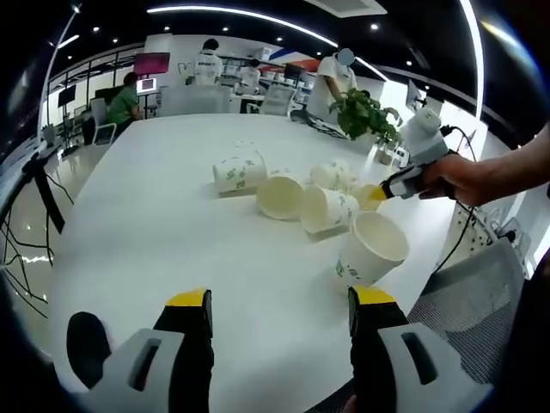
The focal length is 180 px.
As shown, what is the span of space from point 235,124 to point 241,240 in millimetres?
699

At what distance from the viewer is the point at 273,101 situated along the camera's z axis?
217.8cm

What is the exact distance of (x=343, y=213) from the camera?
267mm

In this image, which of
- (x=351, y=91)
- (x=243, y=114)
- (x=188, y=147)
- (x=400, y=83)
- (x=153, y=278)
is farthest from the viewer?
(x=400, y=83)

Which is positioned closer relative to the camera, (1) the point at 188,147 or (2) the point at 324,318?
(2) the point at 324,318

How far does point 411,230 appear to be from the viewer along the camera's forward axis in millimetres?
351

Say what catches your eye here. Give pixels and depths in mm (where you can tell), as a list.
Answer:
- white table [155,232]: 221 mm
- potted plant [365,116]: 672 mm
- tripod [43,185]
- cup [368,196]: 308 mm
- mesh chair [468,292]

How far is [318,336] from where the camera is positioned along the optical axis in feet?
0.51

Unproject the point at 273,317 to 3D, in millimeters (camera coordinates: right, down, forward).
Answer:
(-6, 119, 168)

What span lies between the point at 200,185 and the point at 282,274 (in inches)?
9.29

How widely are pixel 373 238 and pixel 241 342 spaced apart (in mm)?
187

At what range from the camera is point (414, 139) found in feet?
0.66

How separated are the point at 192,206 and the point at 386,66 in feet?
20.41

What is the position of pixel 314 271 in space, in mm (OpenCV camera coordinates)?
(47, 86, 228)

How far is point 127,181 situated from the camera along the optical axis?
298 mm

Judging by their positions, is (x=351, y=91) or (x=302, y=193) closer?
(x=302, y=193)

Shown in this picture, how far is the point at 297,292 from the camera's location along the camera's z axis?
0.654 feet

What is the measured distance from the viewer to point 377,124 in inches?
27.27
